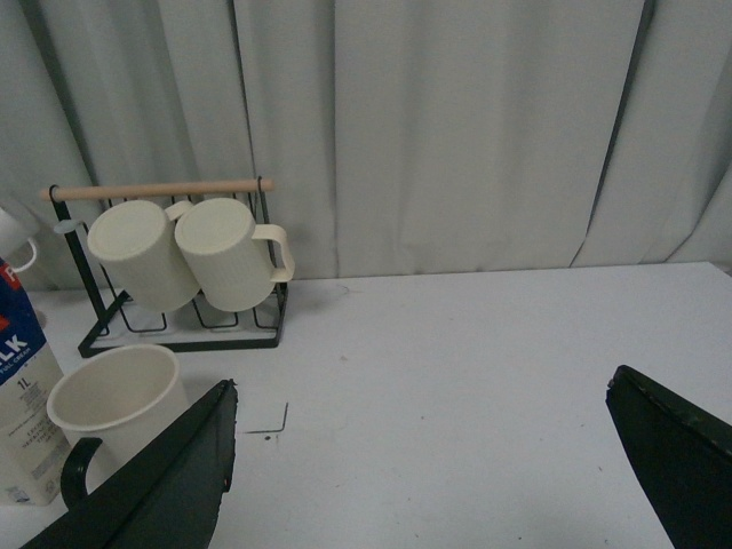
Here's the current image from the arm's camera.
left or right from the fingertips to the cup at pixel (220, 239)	left
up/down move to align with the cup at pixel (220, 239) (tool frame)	11 centimeters down
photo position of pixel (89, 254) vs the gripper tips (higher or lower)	higher
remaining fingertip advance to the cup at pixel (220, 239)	31 centimeters
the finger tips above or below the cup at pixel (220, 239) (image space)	below
